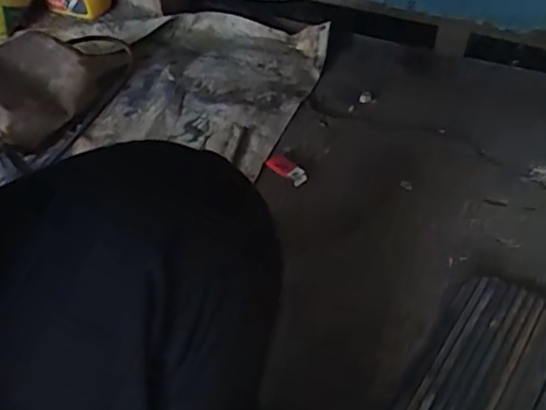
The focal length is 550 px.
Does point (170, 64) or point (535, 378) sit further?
point (170, 64)

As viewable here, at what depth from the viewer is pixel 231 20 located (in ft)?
4.50

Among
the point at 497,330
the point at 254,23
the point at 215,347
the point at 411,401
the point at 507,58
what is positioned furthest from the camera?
the point at 254,23

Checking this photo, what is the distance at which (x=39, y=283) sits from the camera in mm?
303

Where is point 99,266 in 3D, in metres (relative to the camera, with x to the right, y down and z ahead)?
(-0.091, 0.032, 0.288)

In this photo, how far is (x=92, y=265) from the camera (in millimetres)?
288

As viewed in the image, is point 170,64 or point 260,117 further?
point 170,64

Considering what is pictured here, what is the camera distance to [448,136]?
937 mm

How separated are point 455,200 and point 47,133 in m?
0.80

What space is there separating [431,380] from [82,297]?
45.7 cm

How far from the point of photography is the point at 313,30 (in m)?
1.26

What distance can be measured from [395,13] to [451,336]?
2.359 ft

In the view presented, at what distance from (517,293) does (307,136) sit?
20.78 inches

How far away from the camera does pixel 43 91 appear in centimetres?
112.3

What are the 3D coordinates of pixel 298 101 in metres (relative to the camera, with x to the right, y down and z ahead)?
(0.051, -0.203, 1.081)

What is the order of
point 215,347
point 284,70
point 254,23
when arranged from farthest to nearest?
1. point 254,23
2. point 284,70
3. point 215,347

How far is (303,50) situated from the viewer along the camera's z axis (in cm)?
129.0

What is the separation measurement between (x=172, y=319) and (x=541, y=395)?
20.23 inches

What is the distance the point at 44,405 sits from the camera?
32.8cm

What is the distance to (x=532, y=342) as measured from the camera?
67.6cm

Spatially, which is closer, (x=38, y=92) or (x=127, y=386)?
(x=127, y=386)

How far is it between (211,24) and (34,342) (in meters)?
1.22

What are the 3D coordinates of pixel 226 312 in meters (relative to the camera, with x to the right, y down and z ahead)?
(-0.024, 0.055, 0.283)
